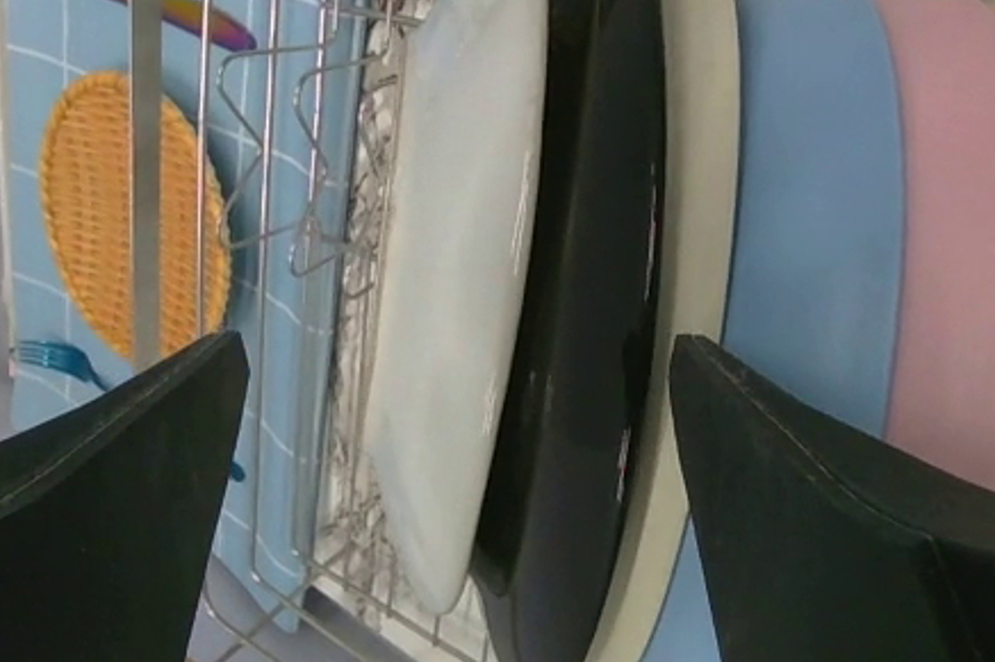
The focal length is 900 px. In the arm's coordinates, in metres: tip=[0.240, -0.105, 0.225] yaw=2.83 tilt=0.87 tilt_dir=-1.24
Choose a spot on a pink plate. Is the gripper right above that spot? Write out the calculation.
Pink plate: at (980, 331)
Spot straight below the gripper: (555, 307)
Offset right in the image ≈ 0.073 m
Offset up in the image ≈ 0.006 m (measured parallel to the ground, though from here the point appears below the landing spot)
Image right, in the arm's axes = (cos(yaw), sin(yaw)) = (cos(2.83), sin(2.83)) = (-0.952, 0.307)
Image up, in the arm's axes = (-sin(yaw), cos(yaw)) = (-0.307, -0.952)
Move = offset right * image right + offset up * image up = 0.073 * (-0.952, 0.307) + 0.006 * (-0.307, -0.952) = (-0.071, 0.017) m
Goal = tip + move = (0.240, -0.105) + (-0.071, 0.017) = (0.169, -0.088) m
Distance to move = sqrt((-0.071)^2 + 0.017^2) = 0.073 m
Lined up (within 0.02 m)? 0.073 >= 0.02, so no
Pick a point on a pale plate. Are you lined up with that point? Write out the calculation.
Pale plate: at (470, 126)
Spot straight below the gripper: (555, 307)
Offset right in the image ≈ -0.031 m
Offset up in the image ≈ 0.032 m
Image right, in the arm's axes = (cos(yaw), sin(yaw)) = (cos(2.83), sin(2.83)) = (-0.952, 0.307)
Image up, in the arm's axes = (-sin(yaw), cos(yaw)) = (-0.307, -0.952)
Move = offset right * image right + offset up * image up = -0.031 * (-0.952, 0.307) + 0.032 * (-0.307, -0.952) = (0.020, -0.040) m
Goal = tip + move = (0.240, -0.105) + (0.020, -0.040) = (0.260, -0.145) m
Distance to move = sqrt(0.020^2 + (-0.040)^2) = 0.045 m
Lined up (within 0.02 m)? 0.045 >= 0.02, so no
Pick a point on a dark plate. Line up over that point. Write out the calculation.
Dark plate: at (549, 526)
Spot straight below the gripper: (555, 307)
Offset right in the image ≈ 0.001 m
Offset up in the image ≈ -0.046 m
Image right, in the arm's axes = (cos(yaw), sin(yaw)) = (cos(2.83), sin(2.83)) = (-0.952, 0.307)
Image up, in the arm's axes = (-sin(yaw), cos(yaw)) = (-0.307, -0.952)
Move = offset right * image right + offset up * image up = 0.001 * (-0.952, 0.307) + (-0.046) * (-0.307, -0.952) = (0.013, 0.044) m
Goal = tip + move = (0.240, -0.105) + (0.013, 0.044) = (0.253, -0.061) m
Distance to move = sqrt(0.013^2 + 0.044^2) = 0.046 m
Lined up before the move (within 0.02 m)? 0.046 >= 0.02, so no
